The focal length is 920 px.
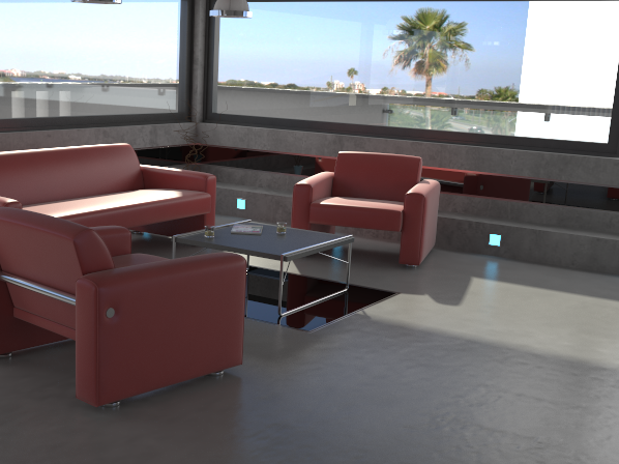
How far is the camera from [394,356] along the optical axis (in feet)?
18.2

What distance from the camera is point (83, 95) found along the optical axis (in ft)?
30.6

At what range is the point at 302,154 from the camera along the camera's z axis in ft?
33.4

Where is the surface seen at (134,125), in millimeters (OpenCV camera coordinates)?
(-1904, -1152, 9917)

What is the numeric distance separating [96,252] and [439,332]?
8.58 ft

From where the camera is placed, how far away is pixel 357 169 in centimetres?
881

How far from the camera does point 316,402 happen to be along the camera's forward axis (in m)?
4.70

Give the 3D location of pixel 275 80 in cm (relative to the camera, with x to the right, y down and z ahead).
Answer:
(-39, -170, 1045)

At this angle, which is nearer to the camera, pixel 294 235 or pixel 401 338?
pixel 401 338

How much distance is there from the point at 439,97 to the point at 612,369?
4.53 metres

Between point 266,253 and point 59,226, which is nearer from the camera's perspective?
point 59,226

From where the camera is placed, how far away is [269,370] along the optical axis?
5151mm

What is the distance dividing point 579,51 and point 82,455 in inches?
259

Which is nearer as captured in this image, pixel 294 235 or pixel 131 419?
pixel 131 419

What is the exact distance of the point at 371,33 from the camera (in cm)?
980

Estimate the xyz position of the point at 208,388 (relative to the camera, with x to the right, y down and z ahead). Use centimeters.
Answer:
(-53, 83, 479)

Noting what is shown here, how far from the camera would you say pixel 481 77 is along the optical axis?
928 cm

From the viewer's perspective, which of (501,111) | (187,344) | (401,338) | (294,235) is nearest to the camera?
(187,344)

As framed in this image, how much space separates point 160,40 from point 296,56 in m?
1.53

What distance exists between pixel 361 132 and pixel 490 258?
2.12 metres

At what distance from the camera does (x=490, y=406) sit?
4815 mm

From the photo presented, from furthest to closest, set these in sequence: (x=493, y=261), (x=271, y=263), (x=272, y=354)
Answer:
1. (x=493, y=261)
2. (x=271, y=263)
3. (x=272, y=354)

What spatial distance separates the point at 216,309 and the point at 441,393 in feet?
4.23
